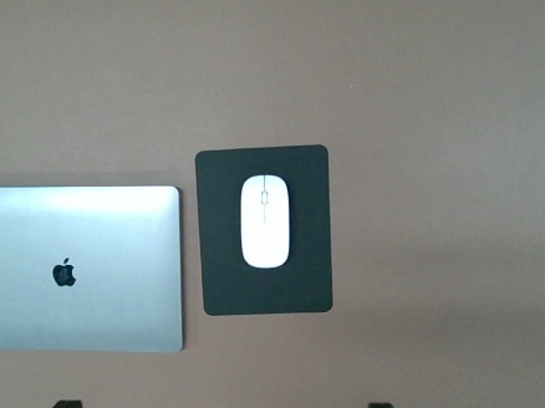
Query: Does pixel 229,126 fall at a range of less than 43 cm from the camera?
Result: no
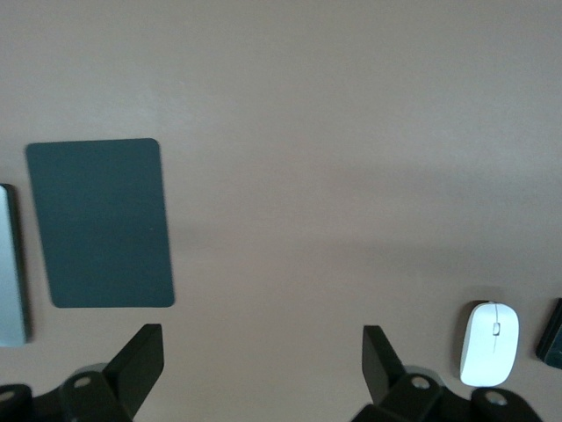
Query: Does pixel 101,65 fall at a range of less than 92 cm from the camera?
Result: yes
